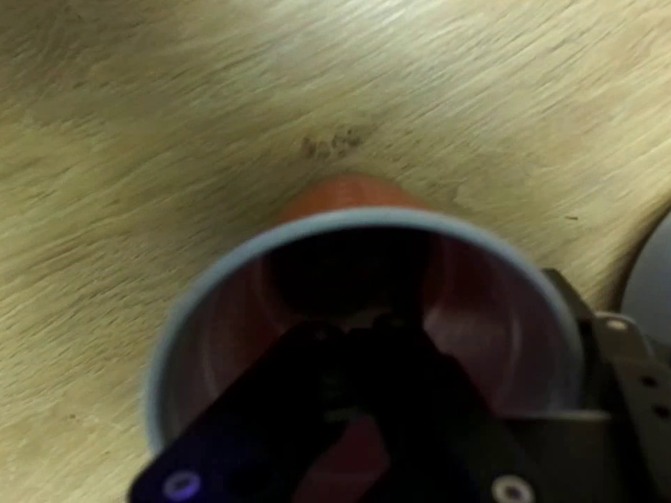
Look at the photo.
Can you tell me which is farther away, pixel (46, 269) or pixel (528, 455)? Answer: Pixel (46, 269).
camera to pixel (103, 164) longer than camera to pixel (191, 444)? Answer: Yep.
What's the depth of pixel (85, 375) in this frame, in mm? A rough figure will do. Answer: Approximately 237 millimeters.
